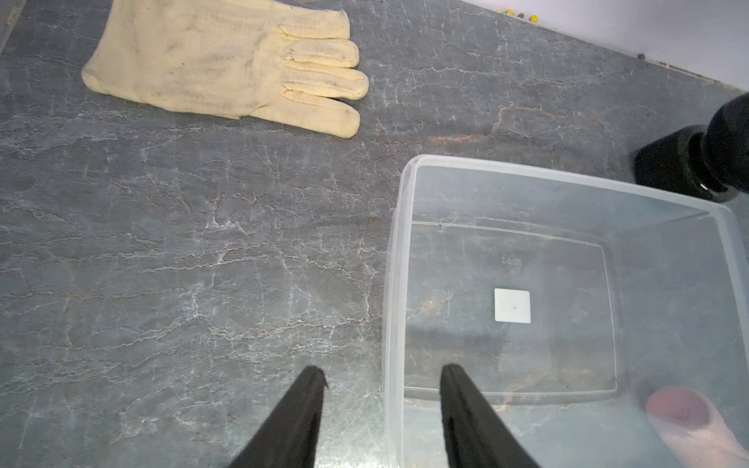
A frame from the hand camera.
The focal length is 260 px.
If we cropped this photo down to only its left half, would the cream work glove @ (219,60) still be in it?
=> yes
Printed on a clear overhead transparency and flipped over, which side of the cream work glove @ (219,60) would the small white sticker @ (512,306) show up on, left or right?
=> left
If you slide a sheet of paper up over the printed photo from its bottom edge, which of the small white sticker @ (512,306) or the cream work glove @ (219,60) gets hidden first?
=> the small white sticker
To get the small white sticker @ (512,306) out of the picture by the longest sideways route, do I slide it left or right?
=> left
